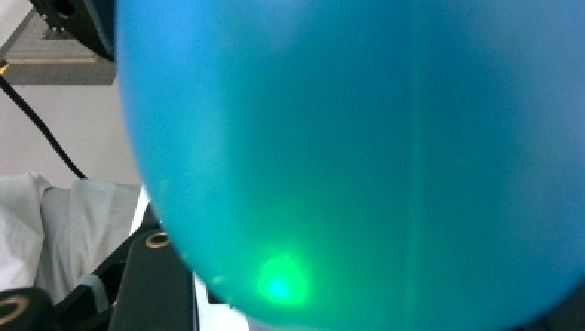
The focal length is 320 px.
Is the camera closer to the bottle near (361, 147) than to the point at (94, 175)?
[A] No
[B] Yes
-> B
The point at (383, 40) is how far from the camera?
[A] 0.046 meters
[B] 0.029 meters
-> A
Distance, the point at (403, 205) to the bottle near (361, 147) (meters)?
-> 0.012 meters.
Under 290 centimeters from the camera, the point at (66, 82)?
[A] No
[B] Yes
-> B
